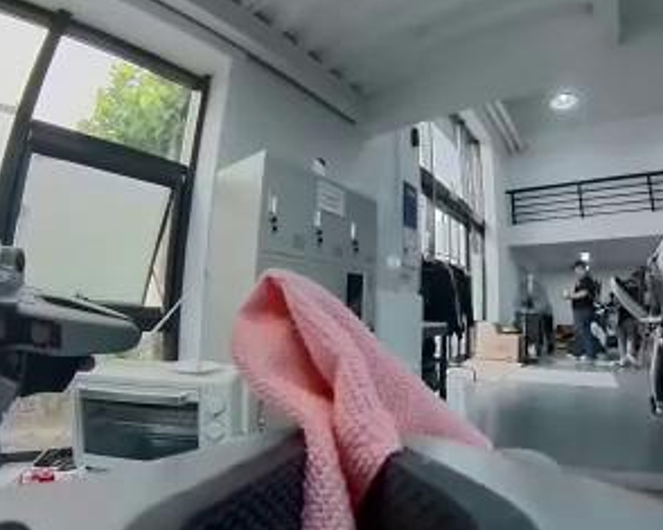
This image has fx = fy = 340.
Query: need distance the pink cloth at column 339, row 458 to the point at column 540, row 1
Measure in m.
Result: roughly 2.34 meters
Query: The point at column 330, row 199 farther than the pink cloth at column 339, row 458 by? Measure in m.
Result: roughly 1.63 meters
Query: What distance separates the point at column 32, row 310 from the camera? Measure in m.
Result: roughly 0.21 meters
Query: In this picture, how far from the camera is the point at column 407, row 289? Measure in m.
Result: roughly 3.14 meters
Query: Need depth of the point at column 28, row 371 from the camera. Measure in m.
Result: roughly 0.23 meters
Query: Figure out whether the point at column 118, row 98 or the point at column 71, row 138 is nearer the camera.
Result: the point at column 71, row 138
